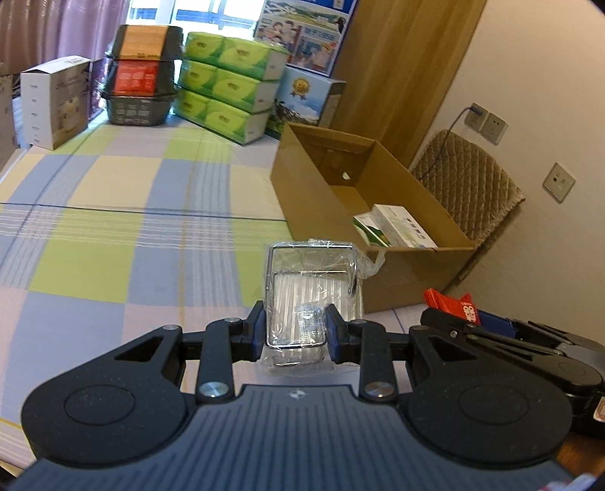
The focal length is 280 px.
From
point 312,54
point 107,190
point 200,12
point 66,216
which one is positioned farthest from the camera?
point 200,12

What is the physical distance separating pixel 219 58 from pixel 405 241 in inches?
22.48

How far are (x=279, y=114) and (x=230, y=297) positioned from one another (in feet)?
1.744

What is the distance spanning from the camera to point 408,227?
430 millimetres

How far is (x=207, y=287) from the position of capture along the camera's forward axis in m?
0.341

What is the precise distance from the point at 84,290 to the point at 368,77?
90.9 cm

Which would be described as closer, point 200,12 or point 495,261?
point 495,261

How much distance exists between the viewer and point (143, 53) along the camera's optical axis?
0.461 m

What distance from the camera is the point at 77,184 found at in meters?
0.387

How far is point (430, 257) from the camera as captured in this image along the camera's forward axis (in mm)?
321

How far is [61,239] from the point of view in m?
0.302

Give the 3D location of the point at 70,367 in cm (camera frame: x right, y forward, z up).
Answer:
(-23.8, 20.1, -13.3)

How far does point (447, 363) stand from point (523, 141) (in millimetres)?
917

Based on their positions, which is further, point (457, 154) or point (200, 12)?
point (200, 12)

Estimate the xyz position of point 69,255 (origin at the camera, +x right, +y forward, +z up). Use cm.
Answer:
(-31.0, 29.2, -2.0)

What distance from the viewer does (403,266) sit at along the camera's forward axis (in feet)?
1.033

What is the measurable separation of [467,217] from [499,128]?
32.9 cm

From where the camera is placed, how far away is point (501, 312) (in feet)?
2.309

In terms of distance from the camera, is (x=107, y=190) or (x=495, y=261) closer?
(x=107, y=190)

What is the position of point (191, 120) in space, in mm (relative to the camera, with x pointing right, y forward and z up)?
(-282, 667, 321)

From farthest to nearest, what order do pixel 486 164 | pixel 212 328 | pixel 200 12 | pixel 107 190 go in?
1. pixel 200 12
2. pixel 486 164
3. pixel 107 190
4. pixel 212 328

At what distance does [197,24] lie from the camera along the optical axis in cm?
151.1

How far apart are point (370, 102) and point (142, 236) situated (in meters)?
0.809
